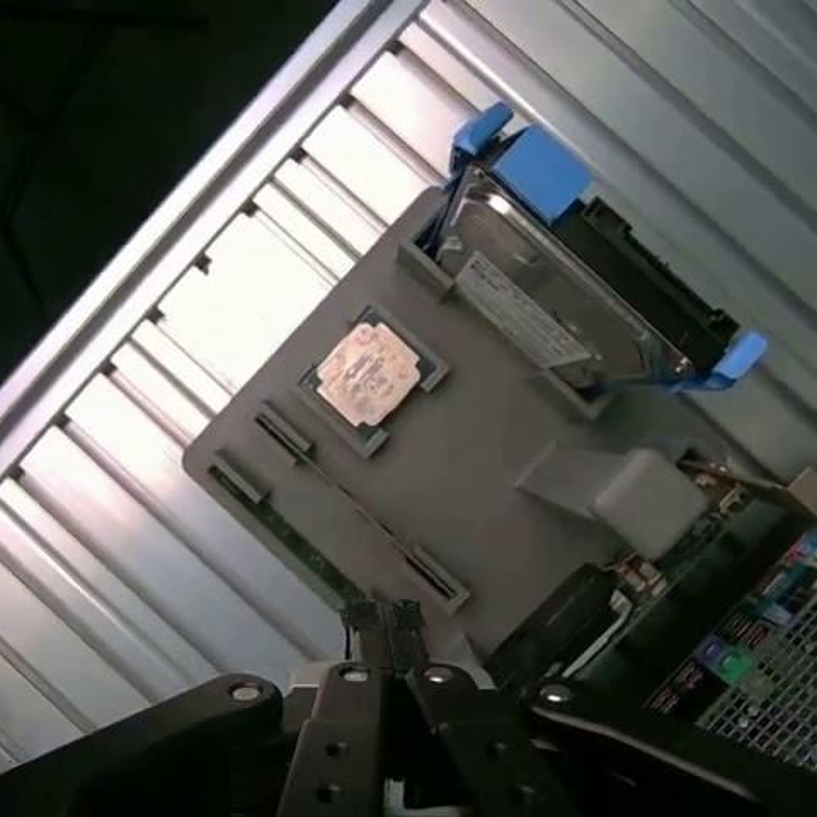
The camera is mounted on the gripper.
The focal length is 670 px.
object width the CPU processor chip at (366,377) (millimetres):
49
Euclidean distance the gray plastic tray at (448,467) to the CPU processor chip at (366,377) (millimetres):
66
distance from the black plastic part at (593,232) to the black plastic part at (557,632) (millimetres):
178
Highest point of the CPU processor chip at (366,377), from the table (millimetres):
20
